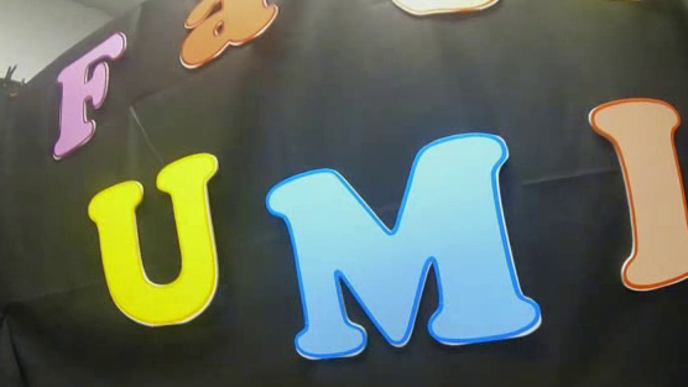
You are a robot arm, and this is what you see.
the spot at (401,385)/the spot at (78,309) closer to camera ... the spot at (401,385)
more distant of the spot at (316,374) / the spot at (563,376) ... the spot at (316,374)
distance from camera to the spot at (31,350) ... 59.3 cm
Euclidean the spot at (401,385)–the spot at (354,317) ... 12.7 cm
